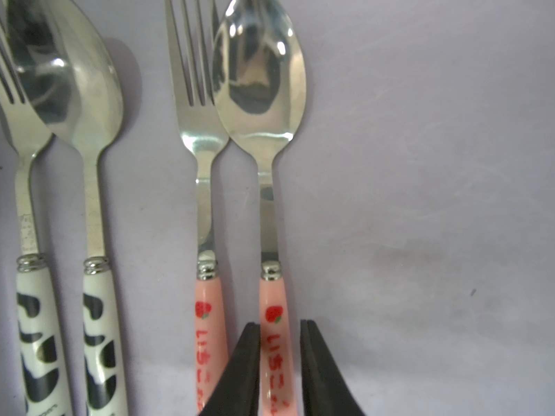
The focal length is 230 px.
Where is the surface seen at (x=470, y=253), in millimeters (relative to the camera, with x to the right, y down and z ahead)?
(82, 18, 98)

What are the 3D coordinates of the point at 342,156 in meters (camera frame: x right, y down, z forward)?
(0.027, -0.020, 0.096)

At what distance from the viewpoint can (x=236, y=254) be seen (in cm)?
10.3

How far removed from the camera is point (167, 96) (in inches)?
3.80

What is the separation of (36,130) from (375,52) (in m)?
0.142

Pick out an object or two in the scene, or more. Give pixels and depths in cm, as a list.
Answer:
- strawberry fork [204,144]: 9.8 cm
- cow-patterned fork [23,201]: 10.1 cm

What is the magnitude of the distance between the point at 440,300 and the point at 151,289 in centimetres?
12.8

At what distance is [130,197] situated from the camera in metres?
0.102

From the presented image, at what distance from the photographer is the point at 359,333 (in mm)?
105

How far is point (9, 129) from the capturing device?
0.324 feet

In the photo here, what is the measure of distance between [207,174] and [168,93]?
35mm

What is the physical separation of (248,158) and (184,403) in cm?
11.1

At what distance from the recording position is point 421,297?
101 mm

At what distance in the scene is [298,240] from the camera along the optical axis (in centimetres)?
10.1

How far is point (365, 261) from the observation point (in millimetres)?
101
